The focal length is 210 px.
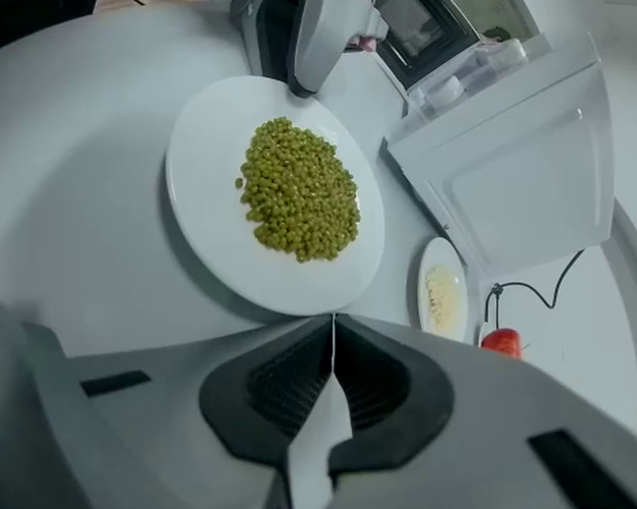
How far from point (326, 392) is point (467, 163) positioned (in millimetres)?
236

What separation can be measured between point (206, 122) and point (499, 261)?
401mm

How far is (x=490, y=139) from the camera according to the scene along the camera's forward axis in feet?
0.45

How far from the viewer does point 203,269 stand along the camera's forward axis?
0.296ft

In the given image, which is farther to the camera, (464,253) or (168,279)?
(464,253)

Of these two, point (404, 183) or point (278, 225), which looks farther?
point (404, 183)

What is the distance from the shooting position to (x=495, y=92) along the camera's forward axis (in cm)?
10.4

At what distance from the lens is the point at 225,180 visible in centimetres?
10.9

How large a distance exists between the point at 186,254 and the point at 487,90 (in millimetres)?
248

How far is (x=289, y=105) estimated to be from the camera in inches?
4.67

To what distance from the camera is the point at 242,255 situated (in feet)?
0.35

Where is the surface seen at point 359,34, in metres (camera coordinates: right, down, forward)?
(0.025, -0.149, 0.090)

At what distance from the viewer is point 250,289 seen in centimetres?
10.5

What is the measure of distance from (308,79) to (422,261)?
0.606ft

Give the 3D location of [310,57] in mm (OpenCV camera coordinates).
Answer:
(-8, -116, 89)

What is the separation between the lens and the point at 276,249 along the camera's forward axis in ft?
0.39

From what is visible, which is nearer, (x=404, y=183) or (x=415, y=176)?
(x=415, y=176)

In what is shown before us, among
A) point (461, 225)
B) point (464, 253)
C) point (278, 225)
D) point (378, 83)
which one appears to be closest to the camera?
point (278, 225)

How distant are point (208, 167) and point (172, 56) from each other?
0.296ft

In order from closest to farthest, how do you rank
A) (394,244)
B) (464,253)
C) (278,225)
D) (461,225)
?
(278,225), (394,244), (461,225), (464,253)

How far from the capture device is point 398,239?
0.20 metres

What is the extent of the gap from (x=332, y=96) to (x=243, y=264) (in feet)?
0.69

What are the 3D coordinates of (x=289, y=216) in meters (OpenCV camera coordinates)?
(-0.015, -0.019, 0.105)
